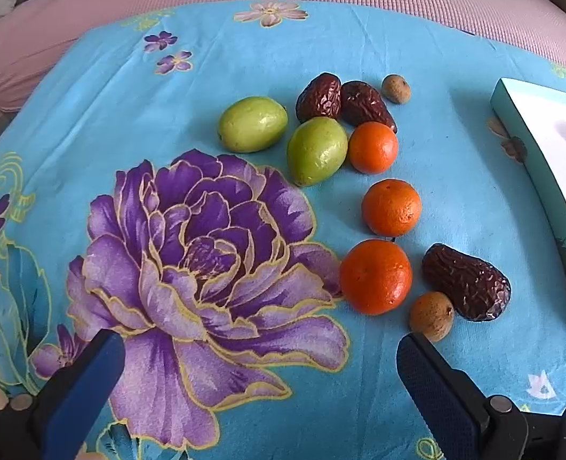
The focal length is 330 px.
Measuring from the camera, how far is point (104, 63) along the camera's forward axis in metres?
0.299

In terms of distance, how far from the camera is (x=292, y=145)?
20.0 cm

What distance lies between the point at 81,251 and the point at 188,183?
0.087 m

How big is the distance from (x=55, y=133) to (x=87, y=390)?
0.270 meters

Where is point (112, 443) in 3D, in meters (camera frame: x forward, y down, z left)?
(0.131, 0.115, 0.090)

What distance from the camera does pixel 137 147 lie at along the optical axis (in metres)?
0.231

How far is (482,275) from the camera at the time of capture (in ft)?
0.491

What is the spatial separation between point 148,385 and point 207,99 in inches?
8.78

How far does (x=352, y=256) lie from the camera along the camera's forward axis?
0.540 feet

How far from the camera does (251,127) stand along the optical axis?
0.209 metres

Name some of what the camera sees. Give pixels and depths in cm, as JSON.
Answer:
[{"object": "blue flowered tablecloth", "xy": [145, 85], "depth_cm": 27.2}]

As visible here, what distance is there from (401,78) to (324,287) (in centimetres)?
18.8

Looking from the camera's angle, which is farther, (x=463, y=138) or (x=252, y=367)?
(x=463, y=138)

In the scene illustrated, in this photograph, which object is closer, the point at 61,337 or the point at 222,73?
the point at 61,337

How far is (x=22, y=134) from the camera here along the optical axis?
246mm

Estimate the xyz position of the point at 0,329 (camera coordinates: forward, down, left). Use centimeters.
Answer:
(15.9, 7.0, 19.9)

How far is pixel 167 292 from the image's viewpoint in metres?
0.175

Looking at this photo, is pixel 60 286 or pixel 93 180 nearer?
pixel 60 286
